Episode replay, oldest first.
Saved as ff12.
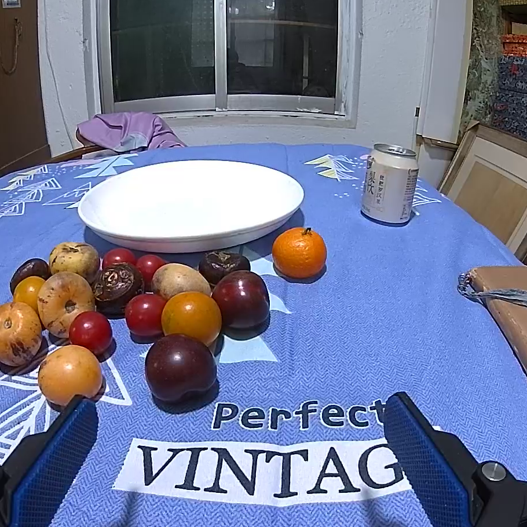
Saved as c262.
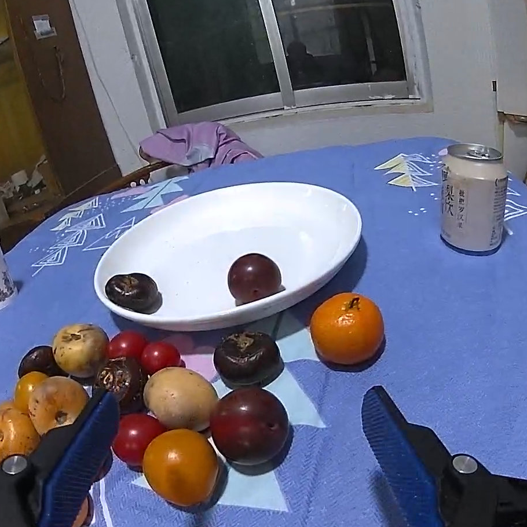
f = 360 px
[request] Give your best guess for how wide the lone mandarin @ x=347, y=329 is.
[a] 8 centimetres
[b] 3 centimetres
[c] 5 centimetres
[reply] c
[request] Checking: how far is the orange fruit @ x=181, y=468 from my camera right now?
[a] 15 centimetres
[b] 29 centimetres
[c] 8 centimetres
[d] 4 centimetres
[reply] a
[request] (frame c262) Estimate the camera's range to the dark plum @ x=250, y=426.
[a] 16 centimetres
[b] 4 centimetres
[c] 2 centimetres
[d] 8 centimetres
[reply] a
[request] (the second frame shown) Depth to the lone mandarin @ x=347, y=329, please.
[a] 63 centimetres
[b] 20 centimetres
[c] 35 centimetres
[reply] b
